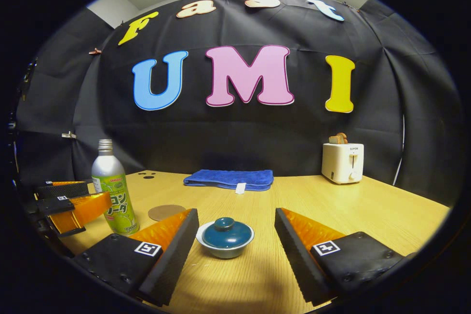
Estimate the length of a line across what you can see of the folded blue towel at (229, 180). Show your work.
Actual size ≈ 36.0 cm
Opposite edges: (183, 180), (273, 180)
Size in pixels = 273 - 183 = 90 px
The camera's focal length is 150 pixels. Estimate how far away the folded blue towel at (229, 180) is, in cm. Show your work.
Depth = focal length · actual size / size in pixels = 150 · 36.0 / 90 = 60.0 cm
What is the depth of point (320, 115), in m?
0.61
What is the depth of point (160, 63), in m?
0.61
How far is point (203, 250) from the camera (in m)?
0.19
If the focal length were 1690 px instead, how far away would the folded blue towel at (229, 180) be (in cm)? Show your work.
Depth = focal length · actual size / size in pixels = 1690 · 36.0 / 90 = 676.0 cm
